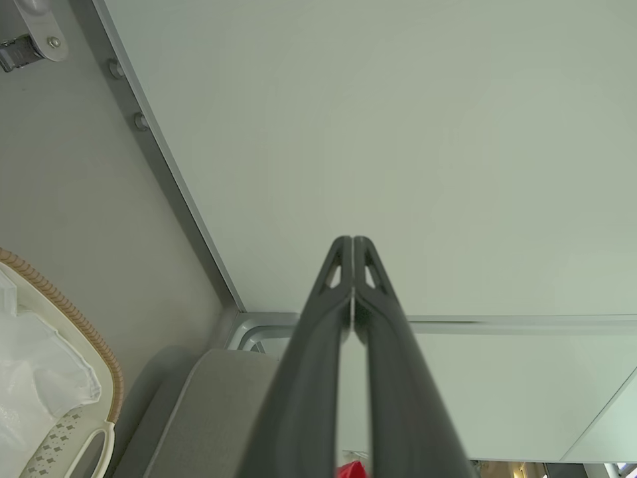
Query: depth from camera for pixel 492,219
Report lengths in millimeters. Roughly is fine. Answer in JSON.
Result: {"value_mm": 603}
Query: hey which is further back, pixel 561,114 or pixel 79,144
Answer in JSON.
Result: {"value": "pixel 79,144"}
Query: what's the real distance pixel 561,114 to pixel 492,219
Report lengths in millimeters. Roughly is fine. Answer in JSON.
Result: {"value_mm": 214}
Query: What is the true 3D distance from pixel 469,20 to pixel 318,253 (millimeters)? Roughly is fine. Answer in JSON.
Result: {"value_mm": 504}
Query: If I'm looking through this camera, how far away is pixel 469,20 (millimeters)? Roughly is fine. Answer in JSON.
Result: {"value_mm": 413}
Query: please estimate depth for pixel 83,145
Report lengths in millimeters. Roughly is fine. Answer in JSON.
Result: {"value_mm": 540}
